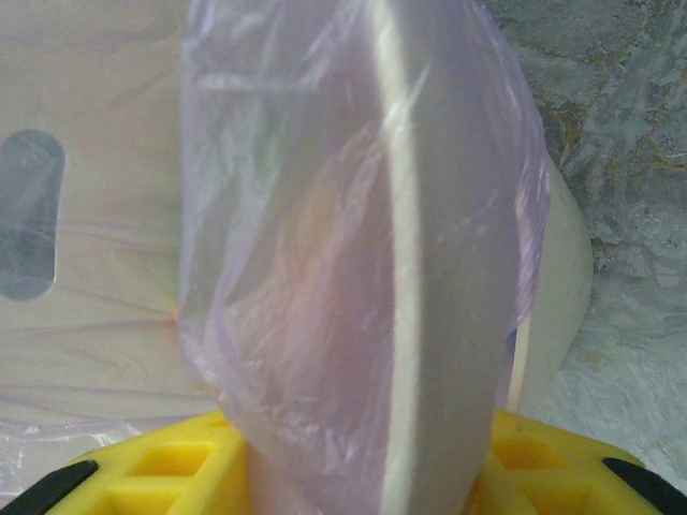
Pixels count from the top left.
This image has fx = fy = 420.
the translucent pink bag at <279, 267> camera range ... 6.8 cm.
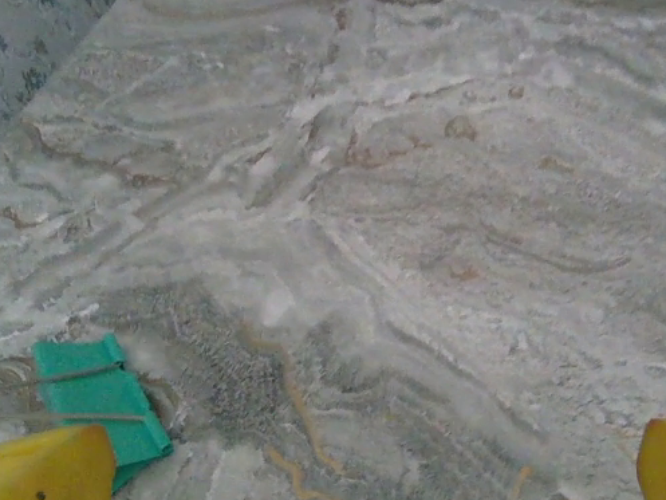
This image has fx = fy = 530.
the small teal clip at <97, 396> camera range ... 16.3 cm.
